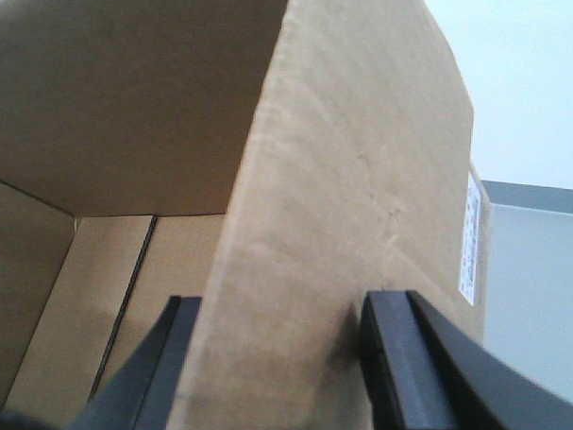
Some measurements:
Operator: Compute the depth of the box @ <353, 155> in camera coordinates. (in mm)
Robot: Close to 110 mm.
Operator: How much is the distance from pixel <83, 268> to the box @ <353, 155> in mm?
Robot: Around 379 mm, point to point.
Operator: How far is pixel <457, 241> from me, looking through this camera in mm?
Robot: Approximately 190 mm.
Operator: Is it pixel <83, 268> or pixel <135, 162> that's farther from the camera?
Robot: That's pixel <83, 268>.
Operator: What is the depth value of pixel <403, 22> in mm?
Robot: It's roughly 136 mm from the lens.
Operator: does pixel <420, 306> exceed 60 mm in distance from the camera
Answer yes or no.
Robot: Yes.
Operator: Please tell me the depth of pixel <231, 260> as seen from the camera. (in mm)
Robot: 77 mm.
